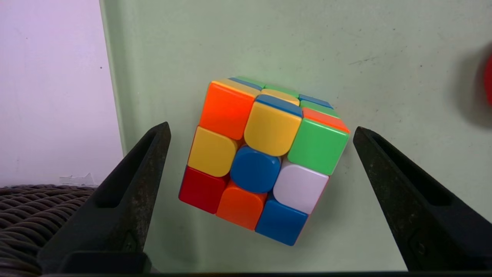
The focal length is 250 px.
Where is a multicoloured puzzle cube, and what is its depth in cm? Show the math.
Location: (270, 139)
Opposite edges: (196, 129), (327, 181)
Apparent span = sqrt((327 - 196)**2 + (181 - 129)**2) = 141 px
Actual span ~ 5.5 cm
Depth = focal length * actual span / apparent span = 250 * 5.5 / 141 = 9.8 cm
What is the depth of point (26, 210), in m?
0.14
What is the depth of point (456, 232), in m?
0.07
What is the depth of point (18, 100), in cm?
19.0
